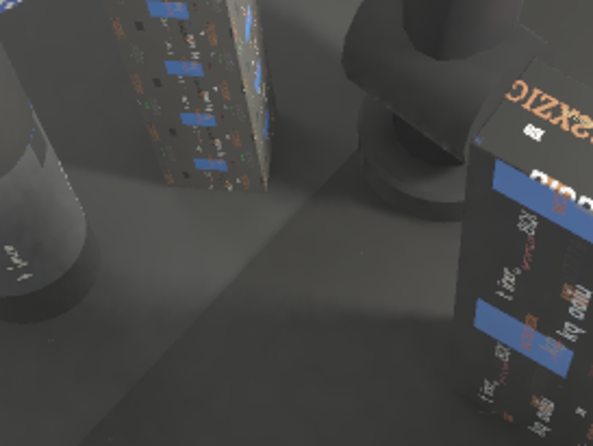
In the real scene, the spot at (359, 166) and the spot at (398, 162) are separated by 48 millimetres, point to point.
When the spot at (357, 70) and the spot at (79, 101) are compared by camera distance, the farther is the spot at (79, 101).
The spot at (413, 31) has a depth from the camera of 701 millimetres.
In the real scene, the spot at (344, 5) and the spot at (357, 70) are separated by 179 millimetres, point to point.
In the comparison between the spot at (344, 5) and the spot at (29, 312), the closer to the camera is the spot at (29, 312).
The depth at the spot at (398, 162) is 791 millimetres.
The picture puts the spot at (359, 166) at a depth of 832 millimetres.
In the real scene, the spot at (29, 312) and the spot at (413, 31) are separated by 303 millimetres, point to point.
